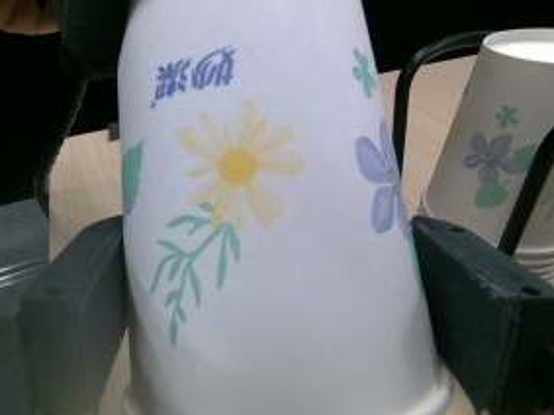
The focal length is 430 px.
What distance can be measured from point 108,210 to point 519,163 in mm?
278

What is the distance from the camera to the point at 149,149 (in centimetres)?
6.7

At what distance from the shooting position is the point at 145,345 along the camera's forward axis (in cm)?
6.6

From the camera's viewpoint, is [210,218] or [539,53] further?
[539,53]

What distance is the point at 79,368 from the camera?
0.187 ft

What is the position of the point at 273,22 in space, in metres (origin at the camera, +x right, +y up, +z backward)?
(-0.001, 0.028, -0.064)

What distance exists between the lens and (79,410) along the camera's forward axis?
0.191ft

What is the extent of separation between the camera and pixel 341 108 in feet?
0.217

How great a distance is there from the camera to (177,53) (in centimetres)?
6.6

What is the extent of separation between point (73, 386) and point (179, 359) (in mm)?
15

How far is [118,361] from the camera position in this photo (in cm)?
21.1

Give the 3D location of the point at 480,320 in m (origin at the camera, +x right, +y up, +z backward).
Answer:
(0.031, -0.017, -0.067)

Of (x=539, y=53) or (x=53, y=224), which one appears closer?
(x=539, y=53)

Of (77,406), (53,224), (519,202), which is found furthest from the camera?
(53,224)

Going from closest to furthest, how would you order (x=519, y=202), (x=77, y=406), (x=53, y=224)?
(x=77, y=406)
(x=519, y=202)
(x=53, y=224)

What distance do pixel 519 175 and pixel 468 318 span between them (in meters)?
0.134

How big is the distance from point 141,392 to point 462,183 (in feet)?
0.567

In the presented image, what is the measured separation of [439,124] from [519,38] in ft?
0.842

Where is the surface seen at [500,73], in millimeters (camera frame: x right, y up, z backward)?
(86, 52, -176)

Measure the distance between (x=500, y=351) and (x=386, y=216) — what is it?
0.082 feet

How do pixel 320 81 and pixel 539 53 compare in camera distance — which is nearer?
pixel 320 81

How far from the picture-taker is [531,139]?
0.175 meters

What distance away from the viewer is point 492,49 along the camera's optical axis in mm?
178
